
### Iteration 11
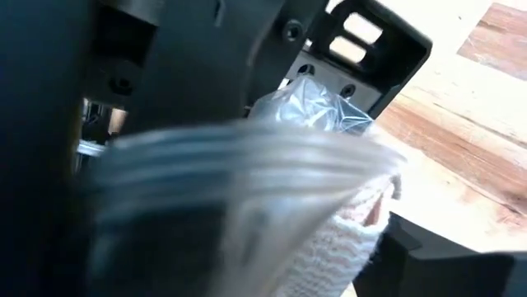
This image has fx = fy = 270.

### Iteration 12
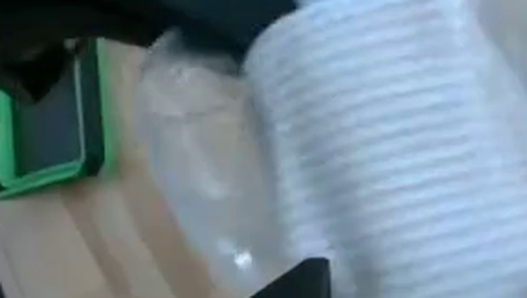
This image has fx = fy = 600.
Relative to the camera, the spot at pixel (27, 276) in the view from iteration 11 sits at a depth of 3.6 centimeters.
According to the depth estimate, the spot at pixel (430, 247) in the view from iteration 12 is 11.4 centimeters from the camera.
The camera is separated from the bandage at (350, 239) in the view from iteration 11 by 6.6 centimeters.
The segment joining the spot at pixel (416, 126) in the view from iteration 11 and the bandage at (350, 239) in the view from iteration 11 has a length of 22.2 centimeters.
